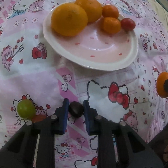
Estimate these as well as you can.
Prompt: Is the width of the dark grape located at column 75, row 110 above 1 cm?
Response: yes

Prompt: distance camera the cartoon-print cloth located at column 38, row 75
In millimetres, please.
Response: 119 mm

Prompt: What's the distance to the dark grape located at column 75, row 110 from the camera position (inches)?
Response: 4.4 in

